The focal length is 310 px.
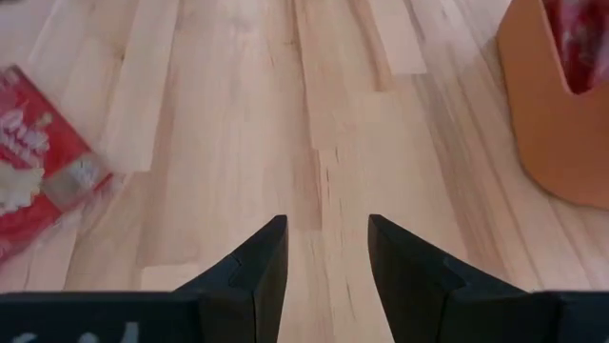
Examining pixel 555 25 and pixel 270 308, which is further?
pixel 555 25

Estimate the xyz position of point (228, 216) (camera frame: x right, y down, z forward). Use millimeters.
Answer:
(-58, 34, 242)

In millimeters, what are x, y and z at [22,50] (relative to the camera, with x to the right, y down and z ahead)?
(-286, -126, 312)

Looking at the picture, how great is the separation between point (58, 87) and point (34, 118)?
0.175 ft

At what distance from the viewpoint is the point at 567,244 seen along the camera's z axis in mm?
248

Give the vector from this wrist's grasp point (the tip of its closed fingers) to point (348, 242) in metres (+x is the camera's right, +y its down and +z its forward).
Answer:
(0.025, 0.035, 0.129)

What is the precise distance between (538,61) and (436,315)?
290 mm

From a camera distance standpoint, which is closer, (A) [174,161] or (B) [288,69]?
(A) [174,161]

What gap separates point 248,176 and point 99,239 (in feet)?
0.394

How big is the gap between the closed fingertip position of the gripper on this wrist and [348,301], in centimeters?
13.3

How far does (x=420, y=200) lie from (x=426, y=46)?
7.73 inches

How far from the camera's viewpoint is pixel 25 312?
0.111 ft

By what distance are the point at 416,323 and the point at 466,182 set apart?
0.232 metres

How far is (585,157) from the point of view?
22.0cm

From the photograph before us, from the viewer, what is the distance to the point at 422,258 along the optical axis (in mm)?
72

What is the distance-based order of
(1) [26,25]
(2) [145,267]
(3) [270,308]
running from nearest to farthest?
(3) [270,308]
(2) [145,267]
(1) [26,25]

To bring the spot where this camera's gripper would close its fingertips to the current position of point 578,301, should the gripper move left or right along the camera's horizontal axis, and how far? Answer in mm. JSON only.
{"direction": "right", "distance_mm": 21}

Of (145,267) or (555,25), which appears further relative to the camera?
(555,25)

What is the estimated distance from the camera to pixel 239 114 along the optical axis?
28.8cm

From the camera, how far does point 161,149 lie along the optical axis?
0.875ft

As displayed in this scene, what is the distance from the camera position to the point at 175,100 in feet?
0.958

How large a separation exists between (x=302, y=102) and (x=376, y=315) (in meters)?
0.196

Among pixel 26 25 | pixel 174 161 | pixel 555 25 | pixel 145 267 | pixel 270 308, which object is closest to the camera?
pixel 270 308

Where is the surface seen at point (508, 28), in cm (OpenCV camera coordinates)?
(22.1, -15.6, 32.7)

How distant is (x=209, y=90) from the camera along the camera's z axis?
0.984 feet

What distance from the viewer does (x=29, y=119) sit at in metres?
0.254

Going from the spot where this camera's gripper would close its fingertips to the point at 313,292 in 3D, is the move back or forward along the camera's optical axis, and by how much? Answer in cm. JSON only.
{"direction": "forward", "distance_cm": 11.0}
